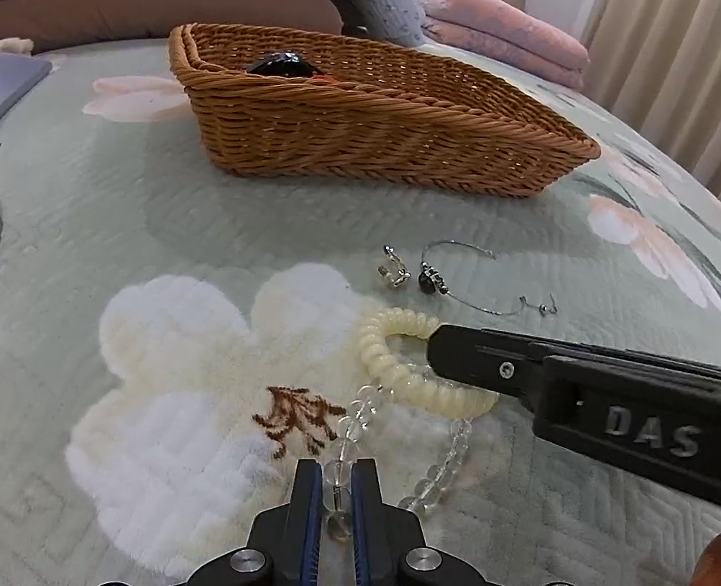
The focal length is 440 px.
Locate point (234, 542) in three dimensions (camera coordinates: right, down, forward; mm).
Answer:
(-32, 63, 98)

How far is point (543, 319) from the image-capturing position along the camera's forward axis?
20.5 cm

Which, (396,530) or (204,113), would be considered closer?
(396,530)

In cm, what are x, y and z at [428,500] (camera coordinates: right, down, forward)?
(2.1, 6.1, 12.1)

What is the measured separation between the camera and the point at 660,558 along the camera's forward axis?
0.119 metres

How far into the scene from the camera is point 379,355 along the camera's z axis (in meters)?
0.154

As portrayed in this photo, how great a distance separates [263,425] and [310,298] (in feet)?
0.199

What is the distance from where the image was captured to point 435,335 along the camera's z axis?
0.157 metres

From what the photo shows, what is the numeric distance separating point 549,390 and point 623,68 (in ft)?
7.663

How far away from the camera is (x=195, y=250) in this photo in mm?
179

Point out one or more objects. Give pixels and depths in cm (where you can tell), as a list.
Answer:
- clear bead bracelet (360,414)
- dark charm (430,281): 19.3 cm
- wicker basket (385,141): 23.4 cm
- cream spiral band (385,364)

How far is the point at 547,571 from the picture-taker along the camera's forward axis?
0.110 m

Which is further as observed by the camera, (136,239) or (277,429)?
(136,239)

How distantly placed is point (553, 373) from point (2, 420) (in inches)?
6.04

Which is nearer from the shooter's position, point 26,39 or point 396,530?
point 396,530

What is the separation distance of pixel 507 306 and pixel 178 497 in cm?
16.4

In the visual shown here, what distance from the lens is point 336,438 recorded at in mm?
129

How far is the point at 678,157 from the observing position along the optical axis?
1.496 m
